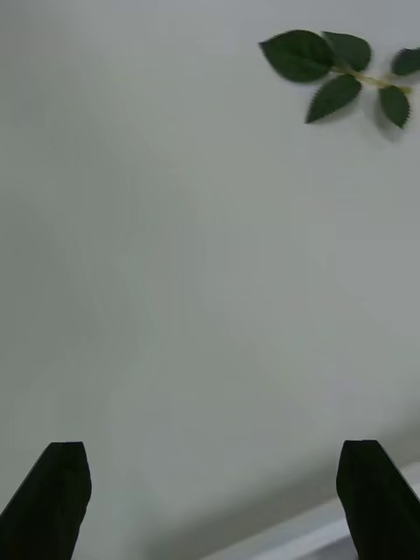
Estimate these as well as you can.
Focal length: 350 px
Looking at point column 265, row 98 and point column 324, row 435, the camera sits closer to point column 324, row 435.
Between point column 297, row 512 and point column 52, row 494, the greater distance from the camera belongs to point column 297, row 512.
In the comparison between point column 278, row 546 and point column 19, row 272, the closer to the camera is point column 278, row 546.
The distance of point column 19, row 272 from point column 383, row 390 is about 36.4 centimeters.
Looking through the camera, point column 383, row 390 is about 28.9 centimeters away.
